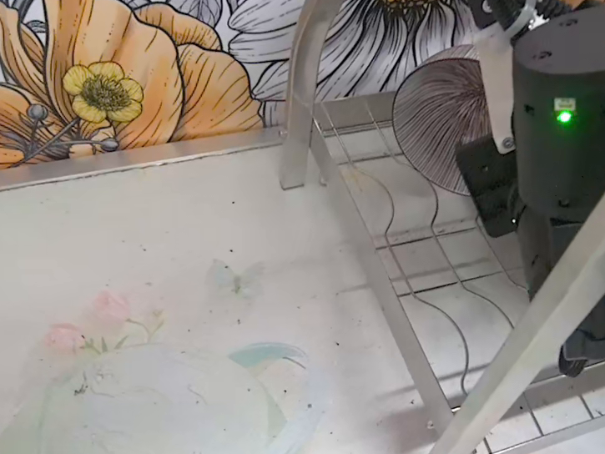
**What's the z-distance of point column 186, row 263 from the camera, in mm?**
Maybe 440 mm.

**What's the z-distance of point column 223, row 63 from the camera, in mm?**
Maybe 507 mm.

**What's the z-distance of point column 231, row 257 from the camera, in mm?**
Maybe 447 mm.

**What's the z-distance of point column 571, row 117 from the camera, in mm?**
Maybe 199 mm.

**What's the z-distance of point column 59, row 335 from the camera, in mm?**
Maybe 394 mm.

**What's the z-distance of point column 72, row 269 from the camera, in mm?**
Maybe 428 mm.

